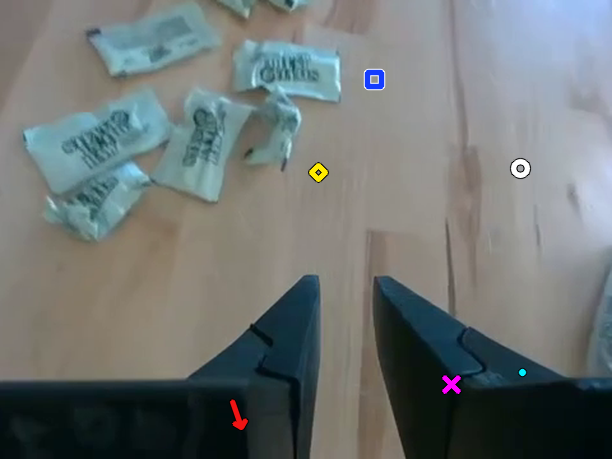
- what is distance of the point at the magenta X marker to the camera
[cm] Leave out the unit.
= 6.3
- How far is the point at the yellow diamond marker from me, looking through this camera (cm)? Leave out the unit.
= 21.3
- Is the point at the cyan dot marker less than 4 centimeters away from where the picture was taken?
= no
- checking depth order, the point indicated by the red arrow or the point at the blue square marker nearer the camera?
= point indicated by the red arrow
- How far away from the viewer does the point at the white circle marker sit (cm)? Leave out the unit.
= 24.1
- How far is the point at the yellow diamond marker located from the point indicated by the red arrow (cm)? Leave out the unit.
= 18.4
